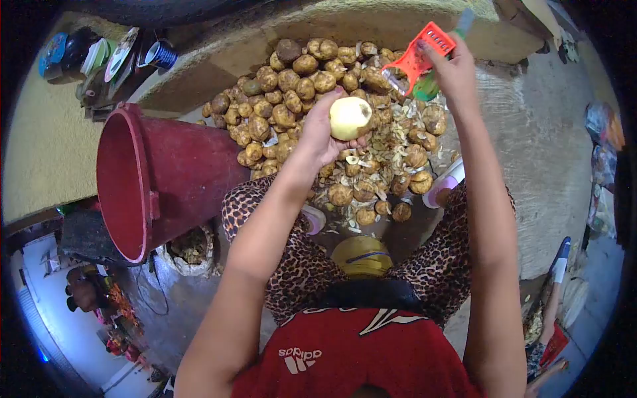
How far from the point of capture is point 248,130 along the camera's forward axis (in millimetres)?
636

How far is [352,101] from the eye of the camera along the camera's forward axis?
254mm

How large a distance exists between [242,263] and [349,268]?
0.306m

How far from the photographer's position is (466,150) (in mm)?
208

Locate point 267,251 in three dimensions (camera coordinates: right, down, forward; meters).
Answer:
(-0.075, 0.081, 0.298)

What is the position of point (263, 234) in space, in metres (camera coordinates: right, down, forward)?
(-0.078, 0.053, 0.286)

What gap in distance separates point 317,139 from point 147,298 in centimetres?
202.4

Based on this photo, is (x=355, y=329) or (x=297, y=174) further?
(x=297, y=174)

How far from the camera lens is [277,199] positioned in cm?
28.1

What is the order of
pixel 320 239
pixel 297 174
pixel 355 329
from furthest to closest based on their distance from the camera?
pixel 320 239 → pixel 297 174 → pixel 355 329

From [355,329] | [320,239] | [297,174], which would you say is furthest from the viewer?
[320,239]

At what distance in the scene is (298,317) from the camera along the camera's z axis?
0.814 feet

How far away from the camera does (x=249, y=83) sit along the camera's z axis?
1.921ft

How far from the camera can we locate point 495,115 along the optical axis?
1.632 ft

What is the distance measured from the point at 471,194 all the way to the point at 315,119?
238 mm

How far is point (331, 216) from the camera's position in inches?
30.58

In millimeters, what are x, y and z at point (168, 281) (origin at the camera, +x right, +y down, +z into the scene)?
(-1040, 587, 1062)

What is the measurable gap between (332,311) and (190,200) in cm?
46.3

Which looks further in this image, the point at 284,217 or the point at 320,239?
the point at 320,239

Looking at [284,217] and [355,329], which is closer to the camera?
[355,329]

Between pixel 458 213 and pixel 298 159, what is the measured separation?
0.292m

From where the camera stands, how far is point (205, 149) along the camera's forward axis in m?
0.533

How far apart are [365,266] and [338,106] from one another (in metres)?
0.403
